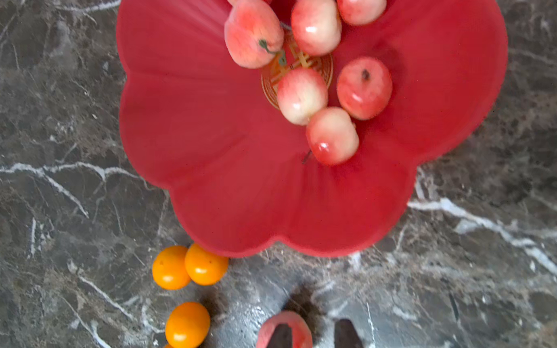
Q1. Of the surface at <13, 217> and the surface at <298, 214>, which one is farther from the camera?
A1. The surface at <13, 217>

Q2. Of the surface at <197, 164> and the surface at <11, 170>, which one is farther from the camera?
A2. The surface at <11, 170>

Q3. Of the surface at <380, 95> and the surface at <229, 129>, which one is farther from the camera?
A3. The surface at <229, 129>

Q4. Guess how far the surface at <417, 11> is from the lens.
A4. 0.157 m

